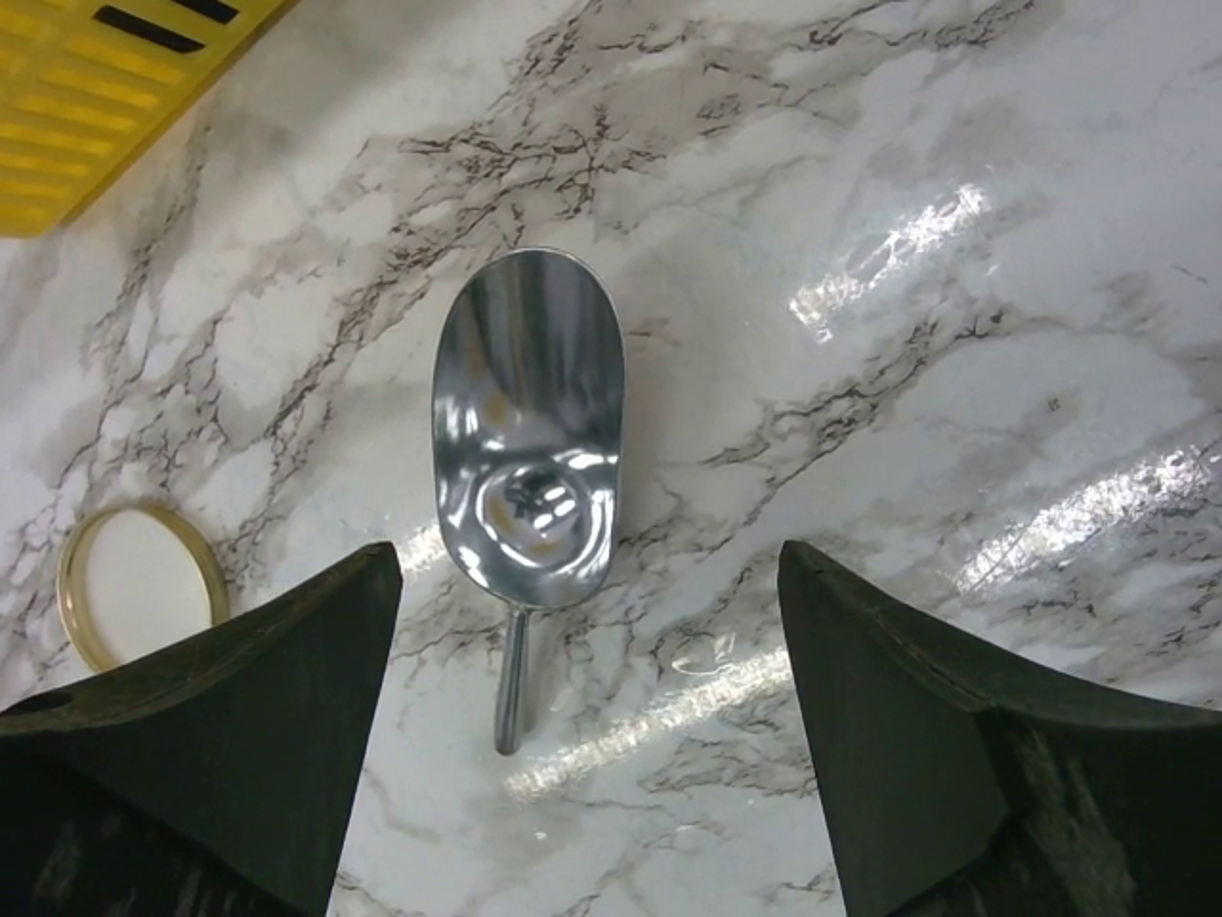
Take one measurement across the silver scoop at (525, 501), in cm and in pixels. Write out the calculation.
True span ≈ 5.6 cm
Edges: (438, 501), (617, 501)
Span in the image = 617 - 438 = 179 px
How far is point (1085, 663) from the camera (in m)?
0.227
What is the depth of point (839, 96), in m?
0.229
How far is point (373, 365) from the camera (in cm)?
28.6
